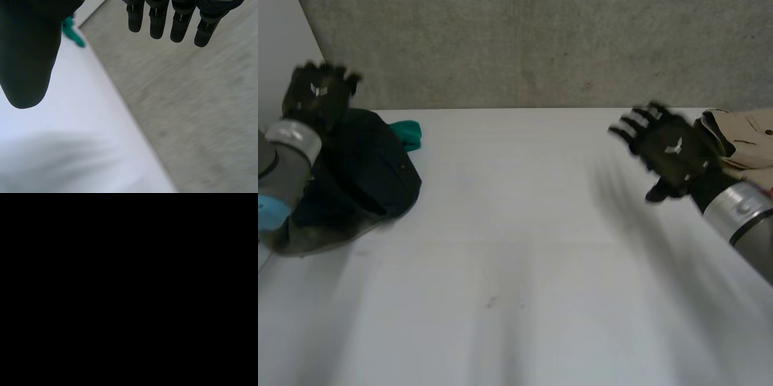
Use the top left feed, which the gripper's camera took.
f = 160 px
What is the true 3D distance from the spot at (199,186) to the spot at (101,47)?
Answer: Somewhere around 75.0 cm.
Distance to the spot at (199,186) exceeds distance to the spot at (81,102) by how much?
Answer: Around 11.2 cm, I think.
What's the depth to the teal cloth @ (73,34)?
Answer: Maybe 64.6 cm.
